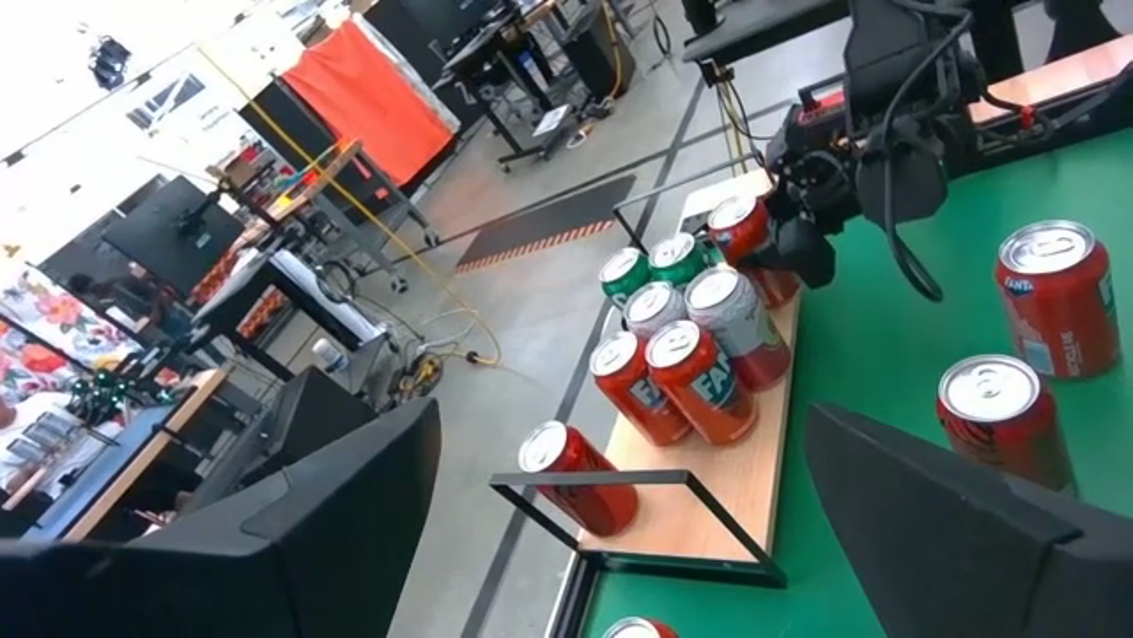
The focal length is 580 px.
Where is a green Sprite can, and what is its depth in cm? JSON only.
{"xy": [624, 275], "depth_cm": 64.5}
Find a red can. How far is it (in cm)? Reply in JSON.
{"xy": [997, 413], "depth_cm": 35.4}
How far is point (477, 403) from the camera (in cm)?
264.1
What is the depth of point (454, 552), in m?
2.05
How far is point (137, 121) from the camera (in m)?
4.55
